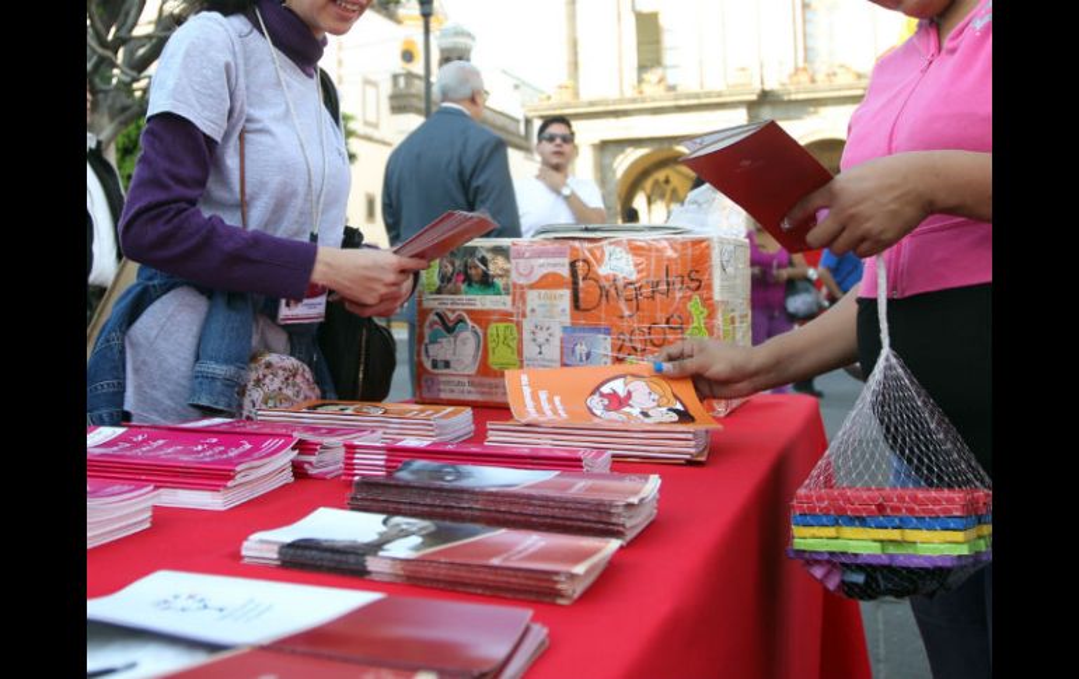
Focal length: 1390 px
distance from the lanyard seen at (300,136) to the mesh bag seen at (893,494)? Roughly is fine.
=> ~1.1 m
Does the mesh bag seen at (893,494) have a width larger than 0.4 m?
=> nope
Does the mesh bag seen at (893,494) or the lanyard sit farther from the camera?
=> the lanyard
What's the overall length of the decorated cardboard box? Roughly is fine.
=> ~0.6 m
